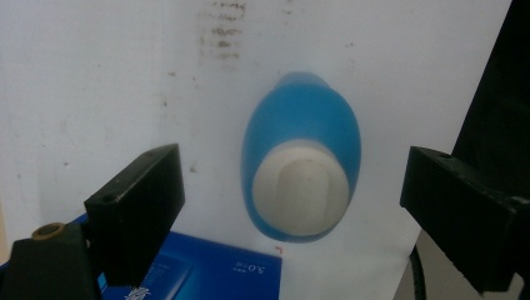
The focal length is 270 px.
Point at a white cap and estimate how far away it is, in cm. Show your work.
Pixel: (300, 189)
Edge pixels: (253, 188), (348, 188)
Span in the image = 348 − 253 = 95 px
Physical span ≈ 3.1 cm
Distance from the camera = focal length × physical span ÷ span in the image = 270 × 3.1 ÷ 95 = 8.8 cm
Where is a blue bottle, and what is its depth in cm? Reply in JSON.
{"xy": [300, 153], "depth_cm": 8.5}
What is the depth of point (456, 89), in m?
0.245
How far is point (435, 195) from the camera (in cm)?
8.3
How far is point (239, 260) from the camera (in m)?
0.296
